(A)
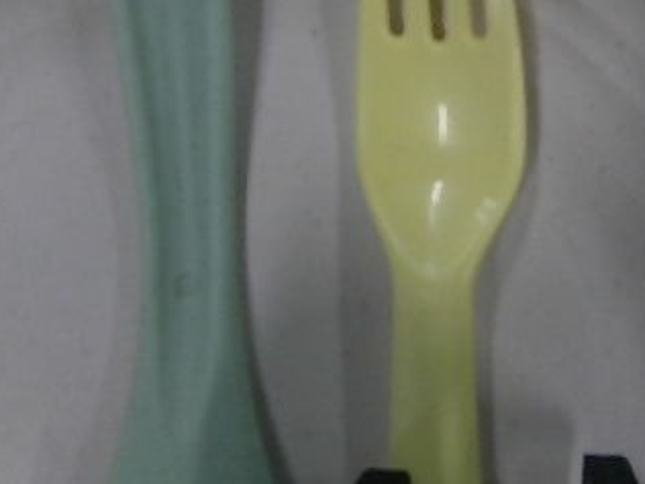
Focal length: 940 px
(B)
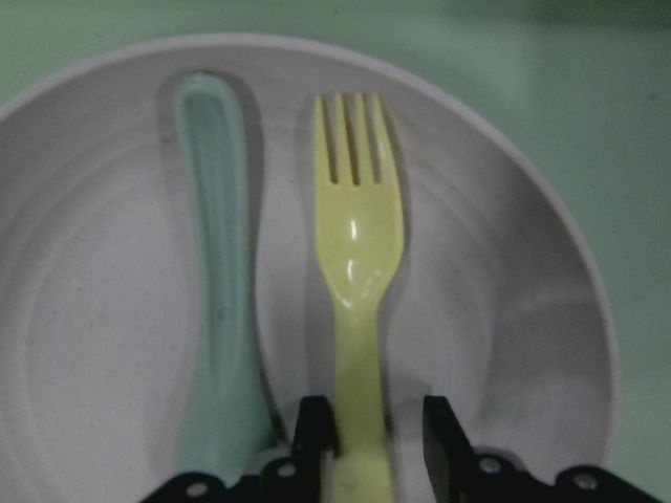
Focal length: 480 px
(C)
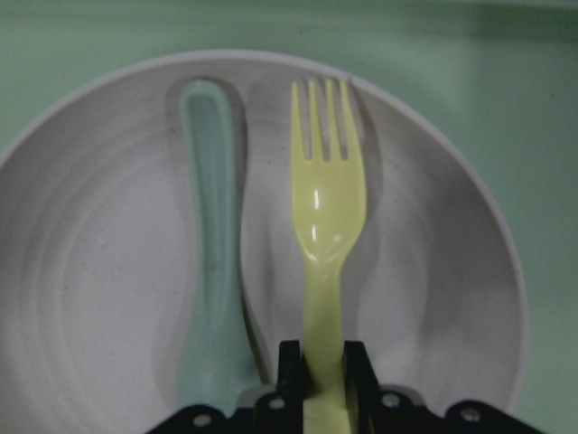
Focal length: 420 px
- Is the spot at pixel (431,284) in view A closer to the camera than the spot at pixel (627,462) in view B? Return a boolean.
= true
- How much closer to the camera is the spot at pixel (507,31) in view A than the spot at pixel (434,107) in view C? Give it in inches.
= 0.8
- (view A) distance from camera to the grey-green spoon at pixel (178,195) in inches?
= 5.7
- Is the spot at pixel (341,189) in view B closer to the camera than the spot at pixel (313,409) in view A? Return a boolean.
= true
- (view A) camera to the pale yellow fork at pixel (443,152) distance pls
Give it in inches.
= 5.4
